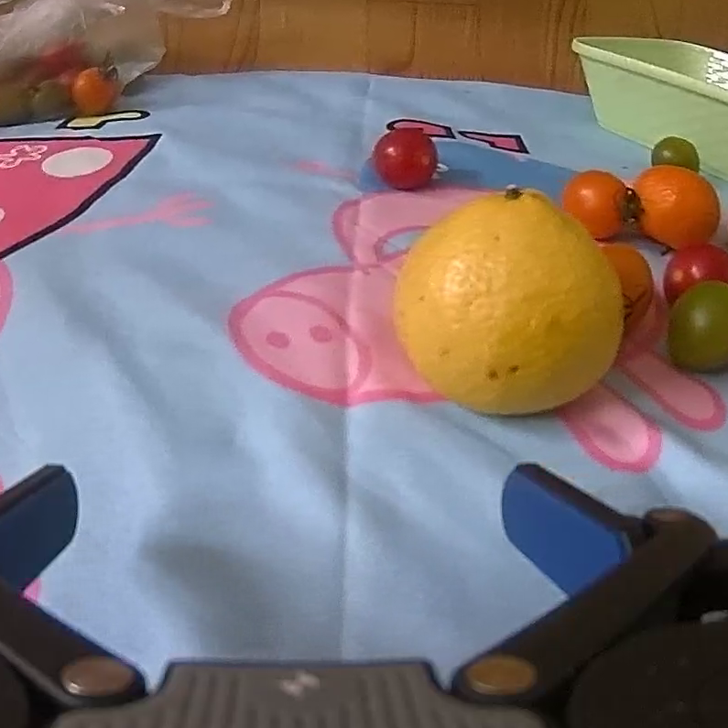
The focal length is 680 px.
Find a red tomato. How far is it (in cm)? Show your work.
Pixel: (407, 161)
Edge pixels: (372, 158), (437, 158)
Size in pixels = 437 - 372 = 65 px
Physical size ≈ 3.0 cm
Depth = focal length × physical size / size in pixels = 680 × 3.0 / 65 = 31.4 cm
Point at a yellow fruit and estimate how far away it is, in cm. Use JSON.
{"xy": [508, 301], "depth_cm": 16.4}
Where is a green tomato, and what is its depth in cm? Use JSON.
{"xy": [706, 318], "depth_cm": 19.2}
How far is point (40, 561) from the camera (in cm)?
11.8
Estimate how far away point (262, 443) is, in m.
0.184
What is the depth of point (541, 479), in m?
0.125
